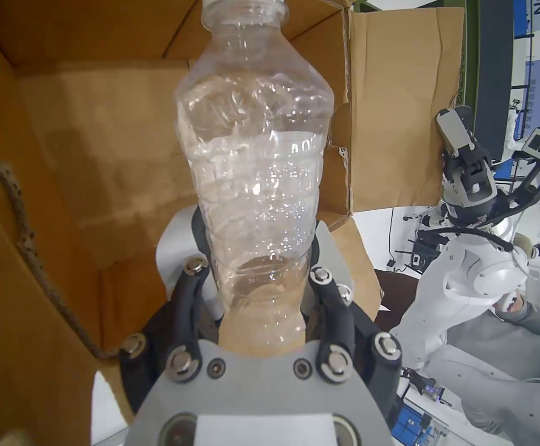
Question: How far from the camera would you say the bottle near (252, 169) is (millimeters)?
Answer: 86

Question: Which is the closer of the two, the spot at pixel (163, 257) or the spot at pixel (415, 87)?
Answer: spot at pixel (163, 257)

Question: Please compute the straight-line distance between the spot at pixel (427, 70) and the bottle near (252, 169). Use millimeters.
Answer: 275

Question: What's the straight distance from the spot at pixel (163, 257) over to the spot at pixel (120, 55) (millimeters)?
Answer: 247

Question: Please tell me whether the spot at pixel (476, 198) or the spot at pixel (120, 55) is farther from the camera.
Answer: spot at pixel (476, 198)

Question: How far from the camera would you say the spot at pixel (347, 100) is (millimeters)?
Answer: 228

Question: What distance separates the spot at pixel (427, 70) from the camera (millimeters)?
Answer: 221

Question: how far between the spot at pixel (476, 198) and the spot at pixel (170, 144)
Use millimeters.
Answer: 390

